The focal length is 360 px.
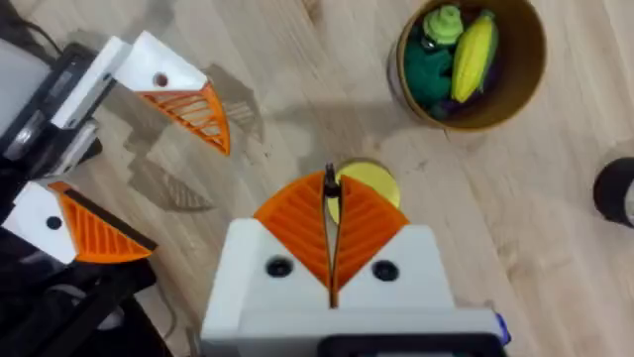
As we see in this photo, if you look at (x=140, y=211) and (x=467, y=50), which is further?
(x=140, y=211)

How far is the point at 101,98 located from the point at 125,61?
3.7 cm

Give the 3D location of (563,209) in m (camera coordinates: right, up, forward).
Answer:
(0.319, -0.049, 0.477)

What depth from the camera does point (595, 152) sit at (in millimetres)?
465

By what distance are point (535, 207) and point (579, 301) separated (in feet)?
0.515

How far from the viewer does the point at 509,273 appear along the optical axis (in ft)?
1.606

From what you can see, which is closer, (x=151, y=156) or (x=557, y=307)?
(x=151, y=156)

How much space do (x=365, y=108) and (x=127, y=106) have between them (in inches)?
11.09

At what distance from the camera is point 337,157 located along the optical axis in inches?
17.68

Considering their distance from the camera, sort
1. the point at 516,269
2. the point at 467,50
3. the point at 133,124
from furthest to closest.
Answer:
the point at 516,269
the point at 133,124
the point at 467,50

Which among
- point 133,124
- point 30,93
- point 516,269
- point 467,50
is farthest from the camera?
point 516,269

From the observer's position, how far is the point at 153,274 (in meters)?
0.461

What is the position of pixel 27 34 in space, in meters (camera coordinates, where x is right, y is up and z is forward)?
(-0.329, 0.155, 0.404)

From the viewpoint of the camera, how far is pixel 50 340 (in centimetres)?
31.3

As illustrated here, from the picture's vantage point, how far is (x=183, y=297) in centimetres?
47.3

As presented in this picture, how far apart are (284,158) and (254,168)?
4.0 centimetres

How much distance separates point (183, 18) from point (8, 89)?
0.231 metres

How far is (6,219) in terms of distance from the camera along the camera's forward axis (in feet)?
0.840

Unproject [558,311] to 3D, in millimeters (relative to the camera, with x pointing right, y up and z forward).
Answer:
(330, -194, 504)

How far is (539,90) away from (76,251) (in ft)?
1.673

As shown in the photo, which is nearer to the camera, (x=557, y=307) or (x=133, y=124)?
(x=133, y=124)

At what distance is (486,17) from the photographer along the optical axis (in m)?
0.368

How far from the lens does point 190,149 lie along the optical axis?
0.438 meters
